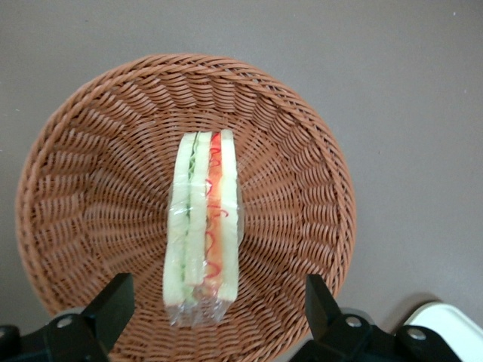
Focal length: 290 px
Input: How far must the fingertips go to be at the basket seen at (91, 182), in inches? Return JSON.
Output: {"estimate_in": 7.7}
